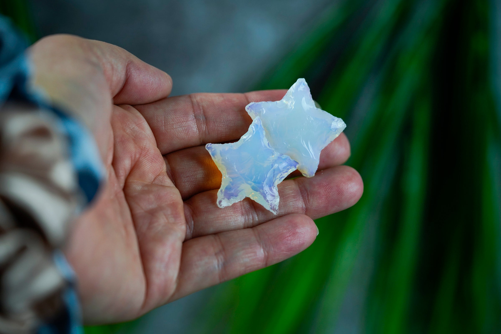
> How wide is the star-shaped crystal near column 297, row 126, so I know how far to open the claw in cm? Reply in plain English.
The star-shaped crystal near column 297, row 126 is roughly 2.8 cm across.
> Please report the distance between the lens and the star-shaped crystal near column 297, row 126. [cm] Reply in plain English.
The z-distance from the camera to the star-shaped crystal near column 297, row 126 is 19.5 cm.
